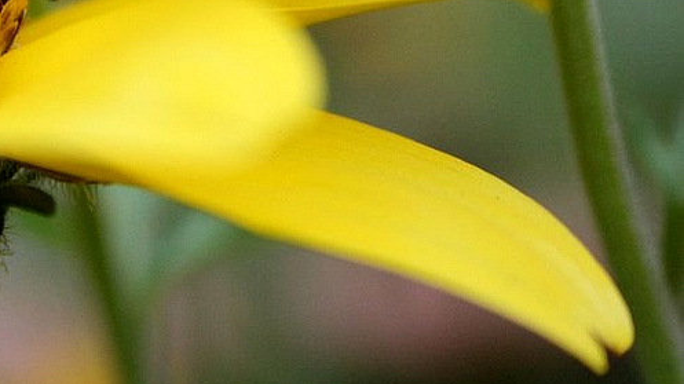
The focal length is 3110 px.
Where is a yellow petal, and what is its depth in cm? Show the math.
Location: (419, 226)
Edges: (132, 172), (628, 311)
Size in the image = √((628 − 132)² + (311 − 172)²) = 515 px
Real size ≈ 1.1 cm
Distance = focal length × real size ÷ size in the image = 3110 × 1.1 ÷ 515 = 6.6 cm
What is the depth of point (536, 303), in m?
0.066
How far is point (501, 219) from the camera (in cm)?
6.8
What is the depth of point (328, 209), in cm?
6.7
